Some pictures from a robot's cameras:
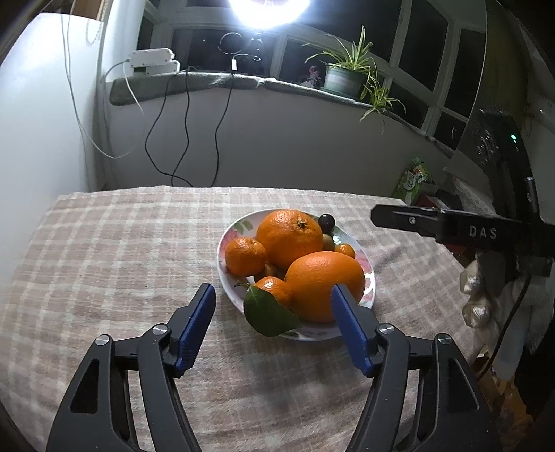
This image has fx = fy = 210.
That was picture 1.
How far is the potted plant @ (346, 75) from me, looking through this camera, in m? About 0.545 m.
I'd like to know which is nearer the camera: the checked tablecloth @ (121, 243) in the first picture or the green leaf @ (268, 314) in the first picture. The green leaf.
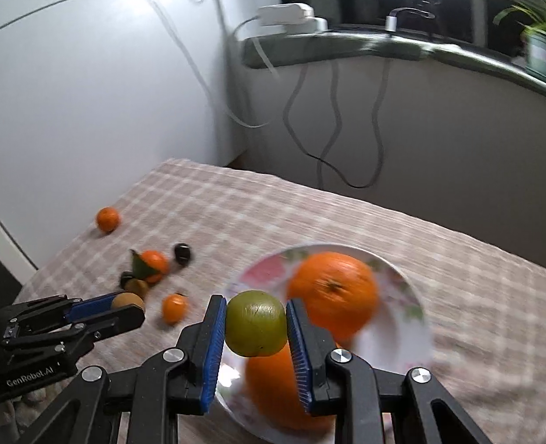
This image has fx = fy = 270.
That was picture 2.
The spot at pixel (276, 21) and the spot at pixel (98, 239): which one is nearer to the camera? The spot at pixel (98, 239).
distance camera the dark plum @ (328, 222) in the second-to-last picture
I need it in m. About 0.264 m.
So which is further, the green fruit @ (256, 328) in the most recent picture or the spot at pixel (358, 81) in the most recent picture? The spot at pixel (358, 81) in the most recent picture.
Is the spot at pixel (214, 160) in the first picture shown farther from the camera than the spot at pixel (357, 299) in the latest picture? Yes.
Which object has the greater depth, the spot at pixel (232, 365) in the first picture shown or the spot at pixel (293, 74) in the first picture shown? The spot at pixel (293, 74) in the first picture shown.
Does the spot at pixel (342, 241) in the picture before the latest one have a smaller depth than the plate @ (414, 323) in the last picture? No.
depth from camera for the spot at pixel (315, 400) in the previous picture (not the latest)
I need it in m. About 0.138 m.
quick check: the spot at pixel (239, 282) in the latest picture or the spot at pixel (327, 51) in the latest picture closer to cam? The spot at pixel (239, 282) in the latest picture.
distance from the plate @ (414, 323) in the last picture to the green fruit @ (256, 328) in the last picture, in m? About 0.142 m.
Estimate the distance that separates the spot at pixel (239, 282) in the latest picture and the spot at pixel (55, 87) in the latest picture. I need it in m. About 0.421 m.
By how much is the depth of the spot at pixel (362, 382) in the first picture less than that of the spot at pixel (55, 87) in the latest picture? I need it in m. 0.134 m.
